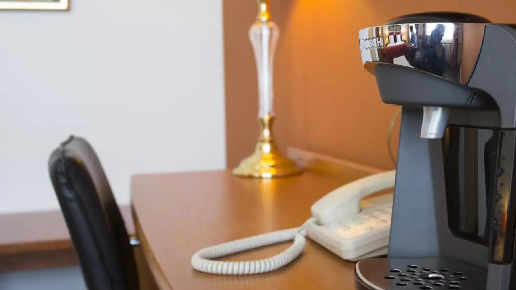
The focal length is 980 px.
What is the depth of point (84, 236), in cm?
136.6
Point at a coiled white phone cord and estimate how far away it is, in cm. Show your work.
Position in the image: (248, 243)
Edge pixels: (192, 266), (306, 242)
Size in the image = sqrt((306 - 192)**2 + (266 - 242)**2) = 116 px
Real size ~ 14.2 cm
Distance = focal length * real size / size in the image = 980 * 14.2 / 116 = 120.0 cm
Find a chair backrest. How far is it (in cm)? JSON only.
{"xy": [108, 283], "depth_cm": 139.6}
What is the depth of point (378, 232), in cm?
118.8
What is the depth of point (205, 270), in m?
1.156
